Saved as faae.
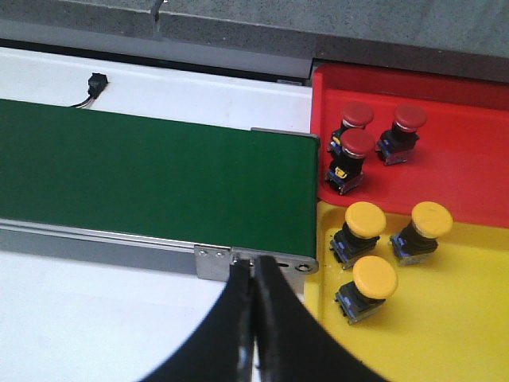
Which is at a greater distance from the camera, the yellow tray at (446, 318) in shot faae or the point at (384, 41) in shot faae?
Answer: the point at (384, 41) in shot faae
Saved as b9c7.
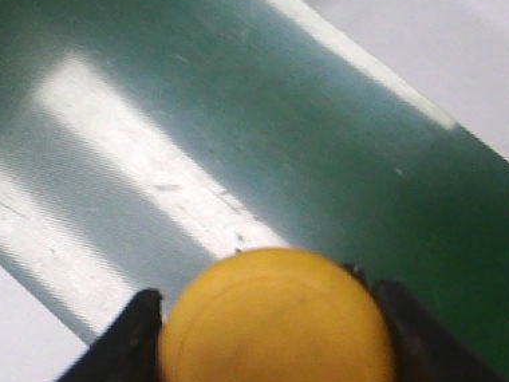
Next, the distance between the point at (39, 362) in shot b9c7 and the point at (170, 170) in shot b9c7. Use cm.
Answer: 12.4 centimeters
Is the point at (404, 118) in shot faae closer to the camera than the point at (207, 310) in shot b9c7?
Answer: no
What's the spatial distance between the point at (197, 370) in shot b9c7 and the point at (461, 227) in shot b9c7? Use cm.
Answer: 16.2 centimeters
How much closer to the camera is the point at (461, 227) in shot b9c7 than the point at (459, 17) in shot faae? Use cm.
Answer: 33.2 centimeters
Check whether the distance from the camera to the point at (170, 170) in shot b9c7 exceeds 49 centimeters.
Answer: no
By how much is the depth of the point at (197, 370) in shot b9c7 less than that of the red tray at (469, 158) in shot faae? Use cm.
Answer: 43.0 centimeters
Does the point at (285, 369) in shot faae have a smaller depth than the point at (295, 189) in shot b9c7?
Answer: yes
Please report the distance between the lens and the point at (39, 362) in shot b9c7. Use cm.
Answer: 30.5 centimeters
